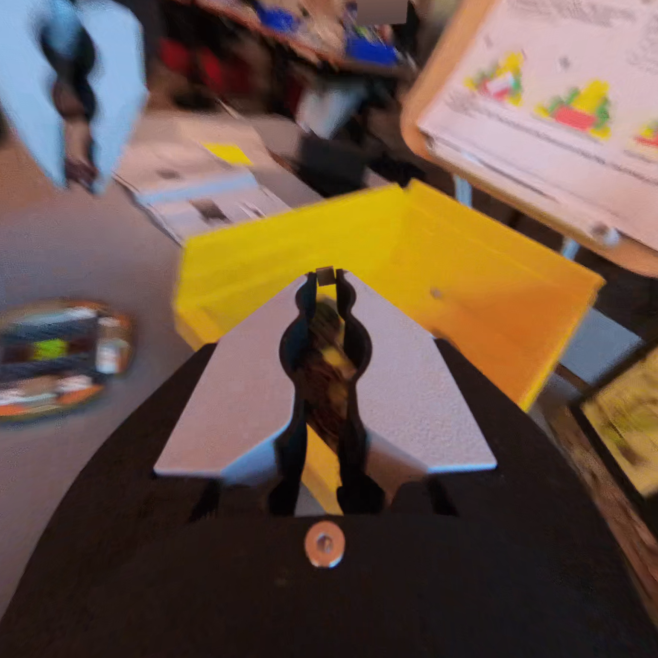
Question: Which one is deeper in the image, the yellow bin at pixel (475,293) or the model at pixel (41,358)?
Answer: the yellow bin

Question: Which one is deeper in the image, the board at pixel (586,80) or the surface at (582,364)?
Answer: the surface at (582,364)

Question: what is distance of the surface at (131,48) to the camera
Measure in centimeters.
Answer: 17cm

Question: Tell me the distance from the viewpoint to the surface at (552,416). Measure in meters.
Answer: 0.31m

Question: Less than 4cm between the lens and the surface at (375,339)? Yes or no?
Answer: no

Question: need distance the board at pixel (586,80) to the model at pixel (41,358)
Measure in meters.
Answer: 0.49m

